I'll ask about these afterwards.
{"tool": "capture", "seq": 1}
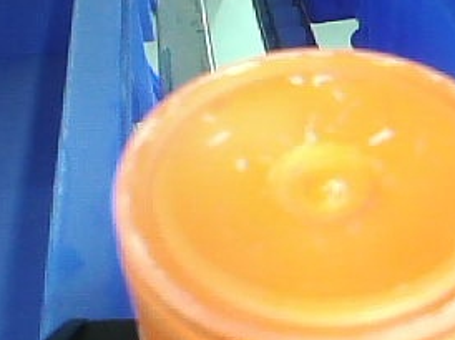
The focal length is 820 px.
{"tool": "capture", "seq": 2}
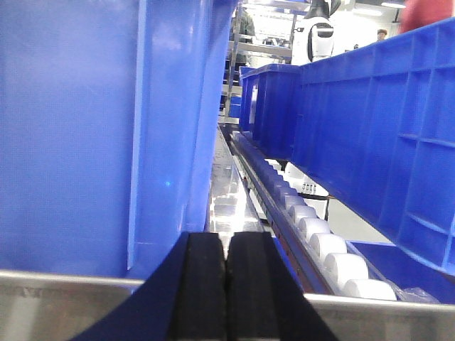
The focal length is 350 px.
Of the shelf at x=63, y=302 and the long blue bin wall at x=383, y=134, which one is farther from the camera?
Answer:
The long blue bin wall is farther.
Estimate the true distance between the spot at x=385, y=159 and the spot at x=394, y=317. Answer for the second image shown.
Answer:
Estimated: 139 millimetres.
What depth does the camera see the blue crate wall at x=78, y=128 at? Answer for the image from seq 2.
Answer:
171 millimetres, roughly.
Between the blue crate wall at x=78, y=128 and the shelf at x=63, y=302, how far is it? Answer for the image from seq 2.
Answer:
93 millimetres
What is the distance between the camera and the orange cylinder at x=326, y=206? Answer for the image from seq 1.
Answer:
Estimated at 86 millimetres.
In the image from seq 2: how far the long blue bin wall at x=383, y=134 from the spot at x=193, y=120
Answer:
Looks like 189 millimetres.
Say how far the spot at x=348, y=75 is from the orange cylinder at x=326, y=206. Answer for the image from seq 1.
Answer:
Estimated: 20 millimetres.
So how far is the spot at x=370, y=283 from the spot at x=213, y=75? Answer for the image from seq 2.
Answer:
It's about 202 millimetres.
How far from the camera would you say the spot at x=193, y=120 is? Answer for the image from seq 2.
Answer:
Somewhere near 197 millimetres.
